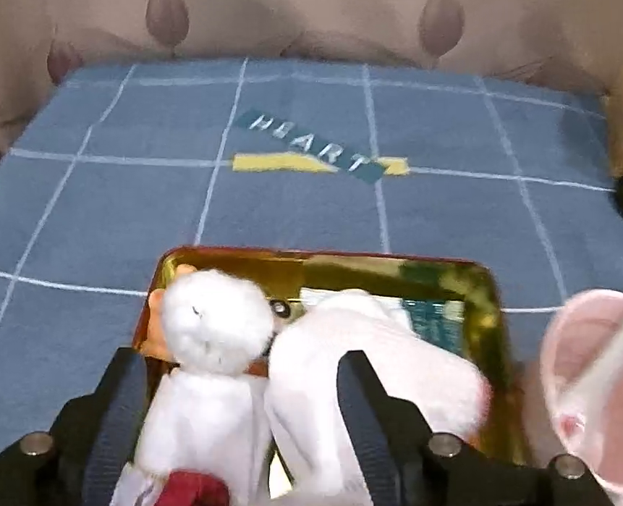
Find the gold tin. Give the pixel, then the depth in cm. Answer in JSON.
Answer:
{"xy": [486, 310], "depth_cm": 21.9}

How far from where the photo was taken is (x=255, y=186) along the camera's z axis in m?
0.322

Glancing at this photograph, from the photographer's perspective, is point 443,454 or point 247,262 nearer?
point 443,454

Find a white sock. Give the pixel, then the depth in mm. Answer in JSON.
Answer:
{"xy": [422, 381], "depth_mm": 154}

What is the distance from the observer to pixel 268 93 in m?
0.397

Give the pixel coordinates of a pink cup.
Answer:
(617, 390)

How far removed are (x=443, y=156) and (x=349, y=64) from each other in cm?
16.1

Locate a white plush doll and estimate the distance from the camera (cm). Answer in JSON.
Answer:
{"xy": [218, 326], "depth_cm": 16.3}

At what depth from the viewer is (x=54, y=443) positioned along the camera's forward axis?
69 mm

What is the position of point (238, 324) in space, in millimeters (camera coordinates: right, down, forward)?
(-28, 28, 167)

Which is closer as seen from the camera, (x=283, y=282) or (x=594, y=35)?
(x=283, y=282)

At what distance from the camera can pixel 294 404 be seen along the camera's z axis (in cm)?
15.4

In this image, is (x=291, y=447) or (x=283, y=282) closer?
(x=291, y=447)

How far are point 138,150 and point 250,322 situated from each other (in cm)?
23.8

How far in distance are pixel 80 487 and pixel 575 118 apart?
514mm

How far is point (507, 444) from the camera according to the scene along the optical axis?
173 millimetres

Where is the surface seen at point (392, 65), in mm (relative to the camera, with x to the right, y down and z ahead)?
(92, -197, 439)

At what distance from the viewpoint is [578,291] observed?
0.888ft

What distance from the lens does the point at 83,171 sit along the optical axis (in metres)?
0.322

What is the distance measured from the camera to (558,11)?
37.4 centimetres

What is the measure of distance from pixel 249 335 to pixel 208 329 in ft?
0.053
